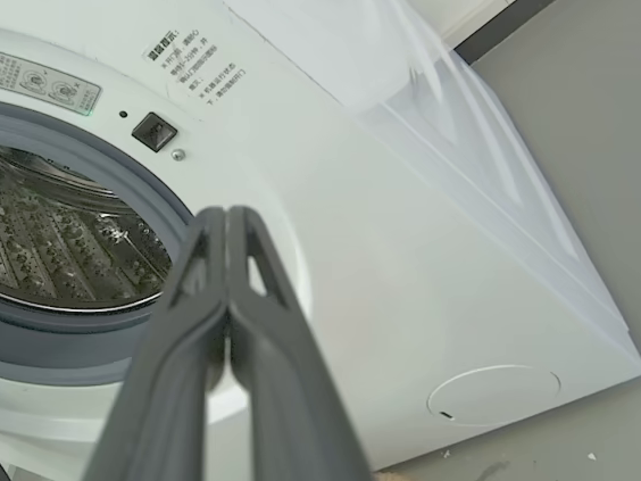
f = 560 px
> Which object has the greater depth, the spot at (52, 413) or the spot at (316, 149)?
spot at (52, 413)
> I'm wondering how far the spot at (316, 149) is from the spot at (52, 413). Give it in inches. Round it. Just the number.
18
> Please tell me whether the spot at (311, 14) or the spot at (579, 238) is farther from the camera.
spot at (579, 238)
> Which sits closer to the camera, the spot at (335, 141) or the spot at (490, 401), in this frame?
spot at (335, 141)
